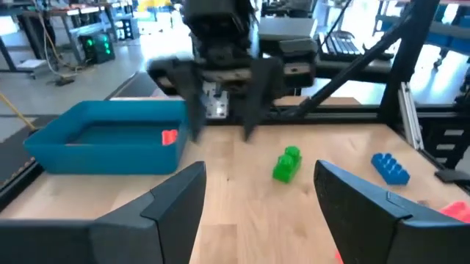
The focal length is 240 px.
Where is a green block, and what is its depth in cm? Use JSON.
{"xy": [289, 160], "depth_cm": 39.5}
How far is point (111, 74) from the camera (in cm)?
361.8
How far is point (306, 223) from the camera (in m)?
0.331
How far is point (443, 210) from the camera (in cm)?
32.6
